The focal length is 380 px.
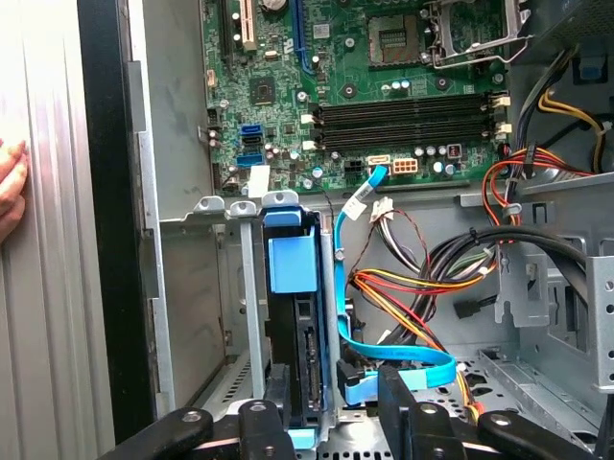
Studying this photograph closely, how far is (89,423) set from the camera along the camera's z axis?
0.361 m

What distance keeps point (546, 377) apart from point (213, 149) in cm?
31.3

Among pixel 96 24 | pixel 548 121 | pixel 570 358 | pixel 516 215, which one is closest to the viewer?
pixel 96 24

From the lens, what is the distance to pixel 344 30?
0.310 metres

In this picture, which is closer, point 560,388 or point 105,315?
point 105,315

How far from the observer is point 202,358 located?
271 millimetres

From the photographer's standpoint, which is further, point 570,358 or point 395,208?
point 395,208

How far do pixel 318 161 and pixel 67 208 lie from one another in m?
0.242

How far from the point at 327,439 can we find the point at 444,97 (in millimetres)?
261

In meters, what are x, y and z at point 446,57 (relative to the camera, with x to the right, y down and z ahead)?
(0.110, -0.141, 0.297)

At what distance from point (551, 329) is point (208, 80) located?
32.8cm

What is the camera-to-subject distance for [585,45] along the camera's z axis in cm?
28.2

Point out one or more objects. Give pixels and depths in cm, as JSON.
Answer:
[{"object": "disk", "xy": [293, 264], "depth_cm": 17.8}]

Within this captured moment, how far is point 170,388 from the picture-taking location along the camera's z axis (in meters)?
0.175

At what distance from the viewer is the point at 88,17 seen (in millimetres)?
163

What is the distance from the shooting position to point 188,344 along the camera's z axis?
0.248 metres

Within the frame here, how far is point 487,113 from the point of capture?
297 mm

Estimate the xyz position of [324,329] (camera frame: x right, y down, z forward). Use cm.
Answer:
(0.9, 4.7, 19.0)
